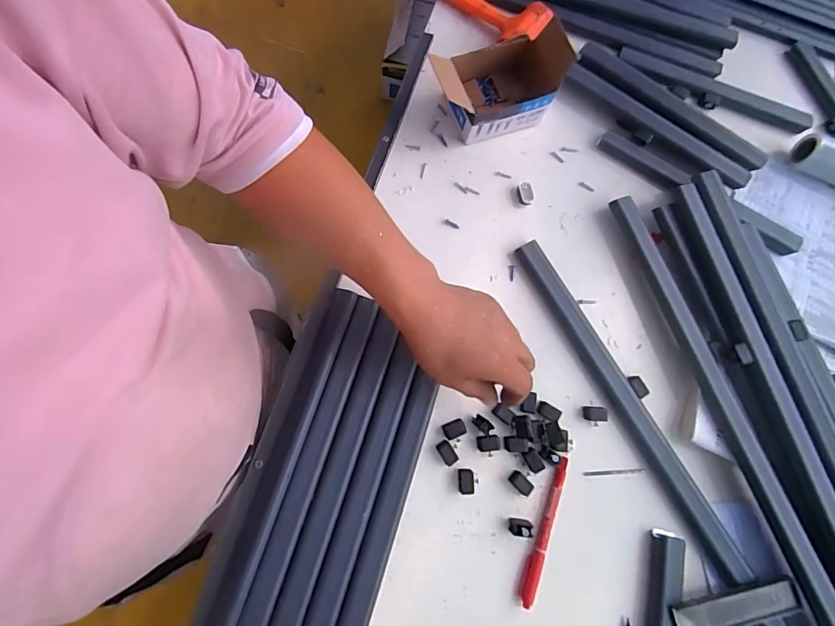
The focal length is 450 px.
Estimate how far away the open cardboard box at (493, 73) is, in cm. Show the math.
Endpoints: (442, 95), (575, 56)
Real span ≈ 17.1 cm
Apparent span = √((575 - 442)² + (95 - 56)²) = 139 px
Depth = focal length · real span / apparent span = 450 · 17.1 / 139 = 55.4 cm
